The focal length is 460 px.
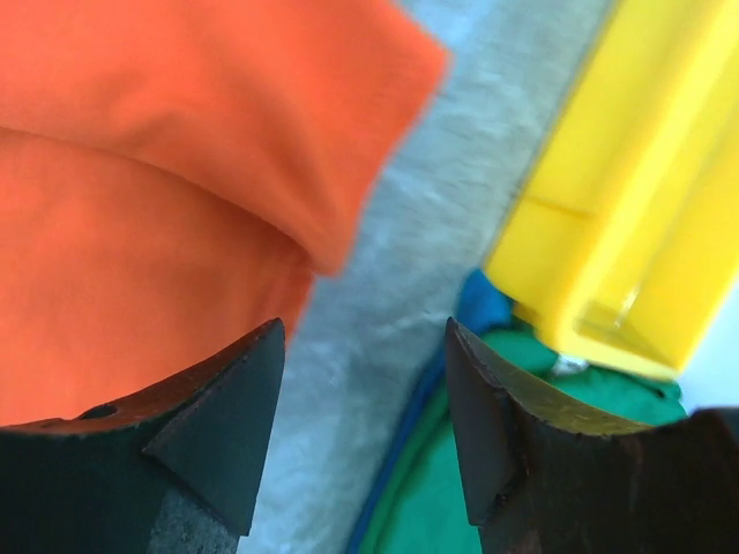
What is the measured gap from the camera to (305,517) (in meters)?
0.245

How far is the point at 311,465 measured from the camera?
231 mm

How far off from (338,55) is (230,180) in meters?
0.055

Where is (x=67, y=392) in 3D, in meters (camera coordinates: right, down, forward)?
(-0.099, 0.038, 0.143)

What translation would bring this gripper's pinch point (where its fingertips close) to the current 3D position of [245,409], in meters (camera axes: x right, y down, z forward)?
(-0.026, 0.013, -0.043)

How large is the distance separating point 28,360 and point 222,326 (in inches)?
2.28

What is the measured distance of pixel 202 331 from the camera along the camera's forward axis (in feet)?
0.537

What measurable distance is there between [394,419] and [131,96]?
0.204m

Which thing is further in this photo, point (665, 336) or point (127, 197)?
point (665, 336)

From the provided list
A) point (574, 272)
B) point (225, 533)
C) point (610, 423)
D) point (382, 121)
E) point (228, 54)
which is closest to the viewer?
point (610, 423)

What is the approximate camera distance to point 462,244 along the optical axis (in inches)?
9.26

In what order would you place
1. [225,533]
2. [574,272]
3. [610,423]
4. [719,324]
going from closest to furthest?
[610,423], [225,533], [574,272], [719,324]

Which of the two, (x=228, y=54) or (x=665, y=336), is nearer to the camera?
(x=228, y=54)

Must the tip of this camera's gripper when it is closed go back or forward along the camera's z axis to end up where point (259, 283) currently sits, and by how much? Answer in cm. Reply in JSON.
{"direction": "forward", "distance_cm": 2.0}

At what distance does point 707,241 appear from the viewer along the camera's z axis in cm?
36.9

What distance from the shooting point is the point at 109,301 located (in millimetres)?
141

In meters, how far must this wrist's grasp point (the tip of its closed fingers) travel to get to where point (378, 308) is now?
0.067

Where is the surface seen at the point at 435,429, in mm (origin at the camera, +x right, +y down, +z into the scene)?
(28, 77, 225)

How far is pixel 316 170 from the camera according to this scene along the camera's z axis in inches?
6.21

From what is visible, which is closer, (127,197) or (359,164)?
(127,197)

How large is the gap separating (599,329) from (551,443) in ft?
1.064

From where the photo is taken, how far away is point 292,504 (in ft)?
0.767

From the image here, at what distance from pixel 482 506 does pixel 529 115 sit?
19.4cm

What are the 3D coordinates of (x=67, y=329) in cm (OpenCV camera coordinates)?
(-9.5, 1.7, 13.7)

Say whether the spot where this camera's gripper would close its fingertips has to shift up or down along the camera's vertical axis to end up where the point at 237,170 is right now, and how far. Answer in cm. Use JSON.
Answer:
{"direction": "up", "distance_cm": 5.2}

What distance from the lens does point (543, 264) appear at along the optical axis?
21.8cm

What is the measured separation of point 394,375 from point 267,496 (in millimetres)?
86
